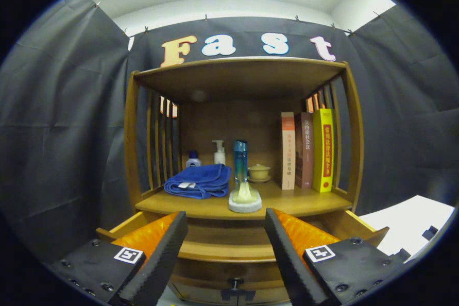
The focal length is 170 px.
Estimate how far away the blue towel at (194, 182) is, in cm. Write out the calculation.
Real span ≈ 20.4 cm
Edge pixels: (163, 186), (229, 179)
Span in the image = √((229 − 163)² + (186 − 179)²) = 66 px
Distance from the camera = focal length × real span ÷ span in the image = 170 × 20.4 ÷ 66 = 52.5 cm
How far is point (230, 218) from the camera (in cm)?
34.0
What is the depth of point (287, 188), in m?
0.51
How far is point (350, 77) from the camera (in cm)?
30.6
